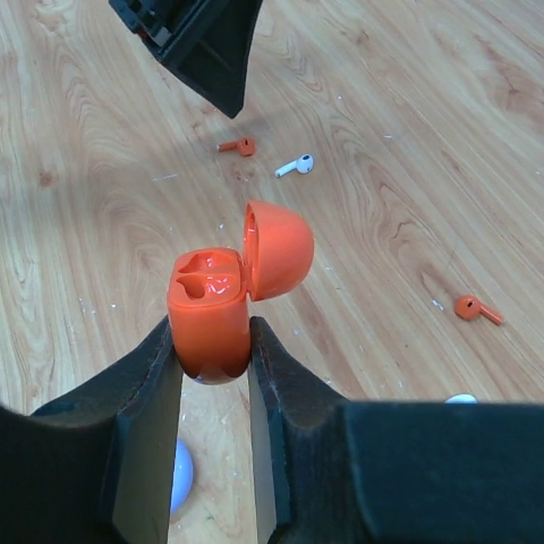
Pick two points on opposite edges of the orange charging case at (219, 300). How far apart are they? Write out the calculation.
Real span ≈ 4.7 cm
Opposite edges: (180, 362), (279, 208)
Span in the image = √((279 - 180)² + (362 - 208)²) = 183 px
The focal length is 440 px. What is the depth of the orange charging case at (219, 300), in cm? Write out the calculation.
Depth = focal length × real span / span in the image = 440 × 4.7 / 183 = 11.3 cm
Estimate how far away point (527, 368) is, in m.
0.286
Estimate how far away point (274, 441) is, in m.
0.062
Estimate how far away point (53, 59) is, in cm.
46.5
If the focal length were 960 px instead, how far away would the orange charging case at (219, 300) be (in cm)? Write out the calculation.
Depth = focal length × real span / span in the image = 960 × 4.7 / 183 = 24.7 cm
